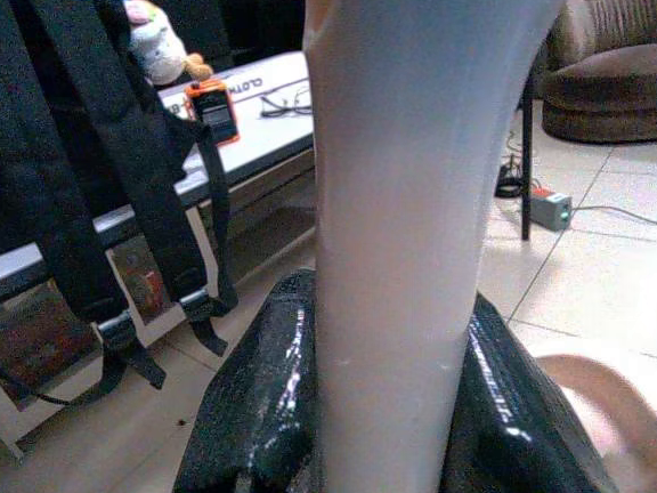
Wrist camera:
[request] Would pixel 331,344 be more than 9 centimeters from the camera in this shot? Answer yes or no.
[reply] No
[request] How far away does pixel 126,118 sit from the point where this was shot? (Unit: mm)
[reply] 385
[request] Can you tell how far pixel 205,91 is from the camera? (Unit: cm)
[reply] 62.0
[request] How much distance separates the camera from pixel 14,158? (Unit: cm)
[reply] 33.8
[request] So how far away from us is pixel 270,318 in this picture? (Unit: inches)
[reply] 2.6
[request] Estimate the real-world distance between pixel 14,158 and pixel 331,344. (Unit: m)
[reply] 0.367
